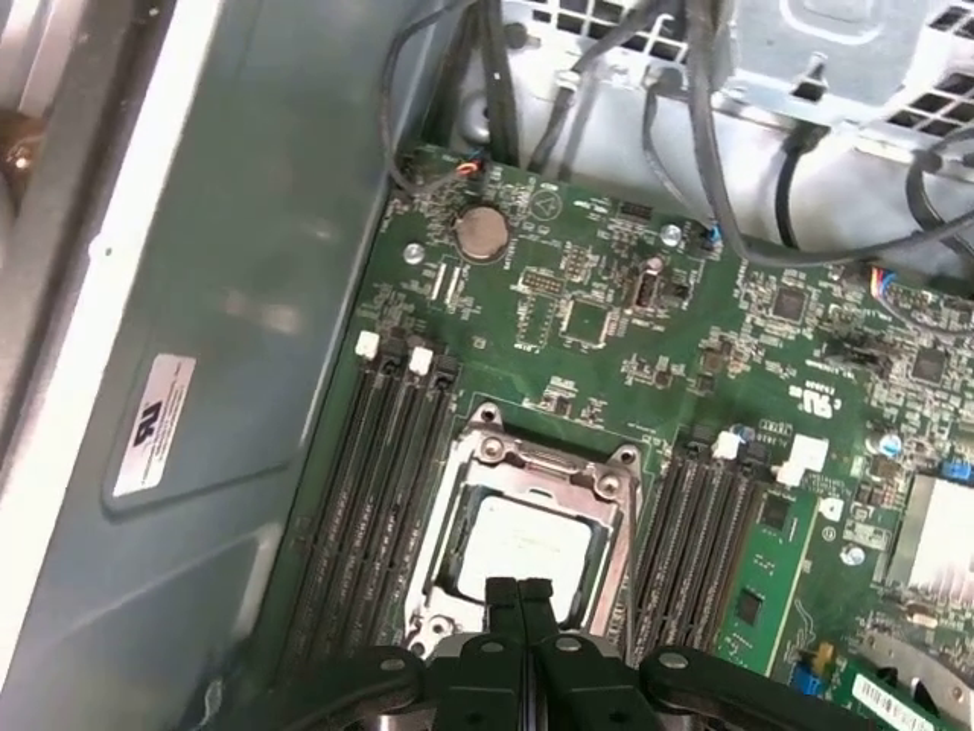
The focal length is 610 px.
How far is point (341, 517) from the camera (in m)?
0.233
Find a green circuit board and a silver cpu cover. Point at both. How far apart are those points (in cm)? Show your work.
Green circuit board: at (783, 354), depth ~ 23.3 cm
Silver cpu cover: at (522, 509), depth ~ 22.4 cm
Gap in the image plane ~ 11.7 cm
Depth gap = 23.3 - 22.4 = 0.9 cm
Total distance = sqrt(gap in the image plane**2 + depth gap**2) = sqrt(11.7**2 + 0.9**2) = 11.7 cm
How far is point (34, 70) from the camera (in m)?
0.262
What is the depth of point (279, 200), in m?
0.154
